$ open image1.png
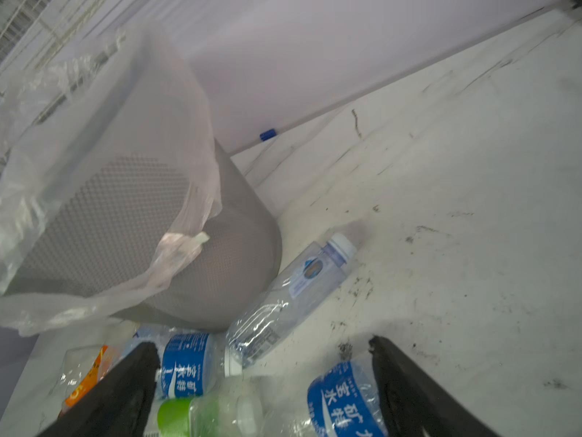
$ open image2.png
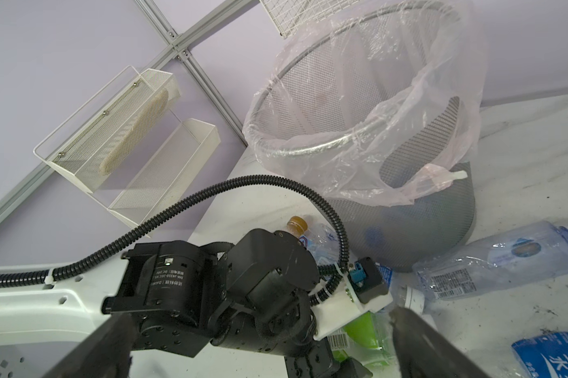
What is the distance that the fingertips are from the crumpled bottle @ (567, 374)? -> ~31.0cm
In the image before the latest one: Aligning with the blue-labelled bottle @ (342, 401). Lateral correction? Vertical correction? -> 6.6cm to the right / 12.7cm down
